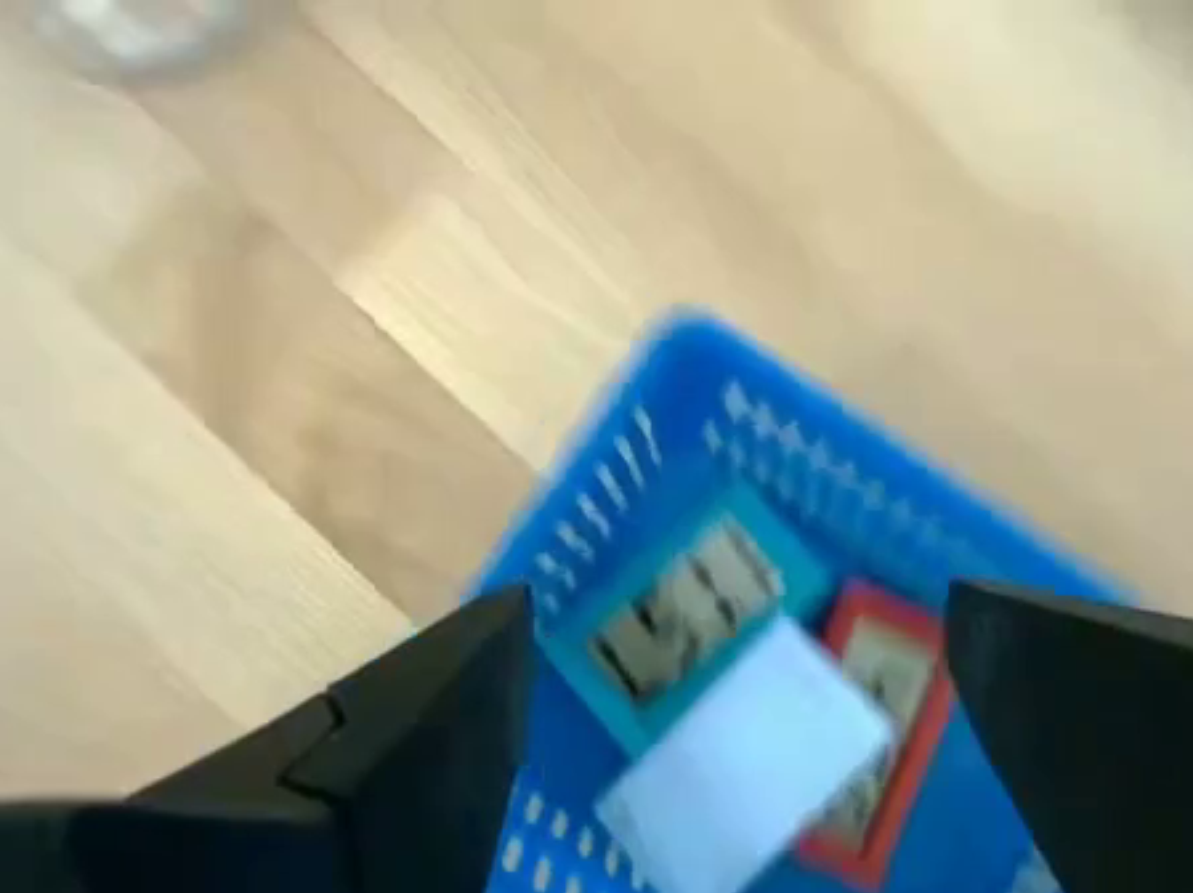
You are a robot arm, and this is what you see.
If the teal tag at (678, 625) were knocked directly away from the red tag at (902, 793), would it slide toward the right or left edge of the picture?

left

If a caption for this image read 'the teal tag at (678, 625) is on the left, the red tag at (902, 793) is on the right', would the caption contain an error?

no

